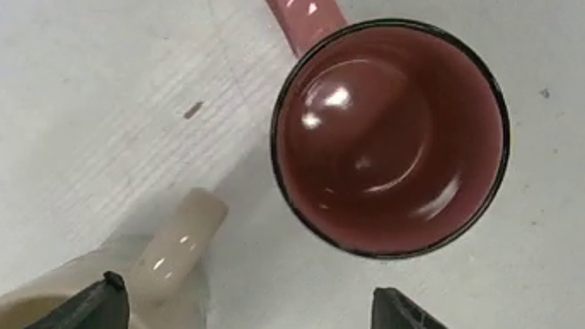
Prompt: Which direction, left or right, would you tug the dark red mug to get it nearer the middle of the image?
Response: left

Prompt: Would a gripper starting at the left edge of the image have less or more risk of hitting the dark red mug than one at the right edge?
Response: less

